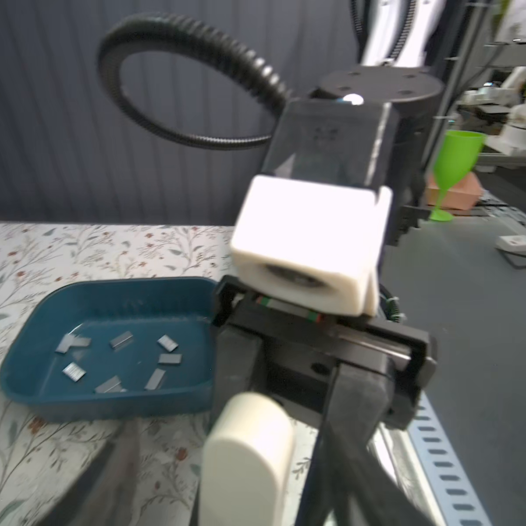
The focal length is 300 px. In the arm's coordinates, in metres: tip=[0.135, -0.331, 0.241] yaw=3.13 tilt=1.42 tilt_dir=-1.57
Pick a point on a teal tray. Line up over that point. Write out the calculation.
Teal tray: at (102, 410)
Spot straight below the gripper: (229, 433)
Gap right in the image ≈ -0.134 m
Gap up in the image ≈ 0.117 m
Image right, in the arm's axes = (cos(yaw), sin(yaw)) = (cos(3.13), sin(3.13)) = (-1.000, 0.012)
Image up, in the arm's axes = (-sin(yaw), cos(yaw)) = (-0.012, -1.000)
Move = gap right × image right + gap up × image up = -0.134 × (-1.000, 0.012) + 0.117 × (-0.012, -1.000) = (0.133, -0.119) m
Goal = tip + move = (0.135, -0.331) + (0.133, -0.119) = (0.268, -0.450) m
Distance to move = √(0.133² + (-0.119)²) = 0.178 m
Lined up before the move (within 0.02 m)? 0.178 ≥ 0.02, so no
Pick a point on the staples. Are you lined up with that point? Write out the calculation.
Staples: at (120, 339)
Spot straight below the gripper: (229, 433)
Gap right in the image ≈ -0.155 m
Gap up in the image ≈ 0.226 m
Image right, in the arm's axes = (cos(yaw), sin(yaw)) = (cos(3.13), sin(3.13)) = (-1.000, 0.012)
Image up, in the arm's axes = (-sin(yaw), cos(yaw)) = (-0.012, -1.000)
Move = gap right × image right + gap up × image up = -0.155 × (-1.000, 0.012) + 0.226 × (-0.012, -1.000) = (0.152, -0.228) m
Goal = tip + move = (0.135, -0.331) + (0.152, -0.228) = (0.287, -0.559) m
Distance to move = √(0.152² + (-0.228)²) = 0.274 m
Lined up (within 0.02 m)? 0.274 ≥ 0.02, so no
